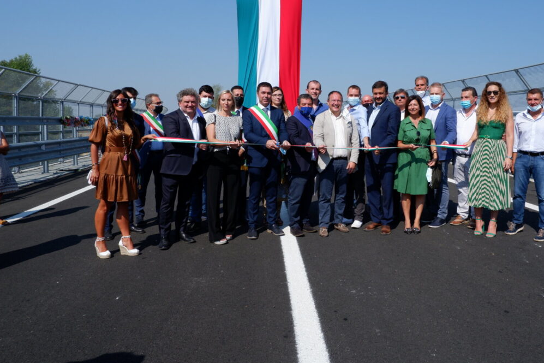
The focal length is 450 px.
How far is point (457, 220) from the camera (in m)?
5.772
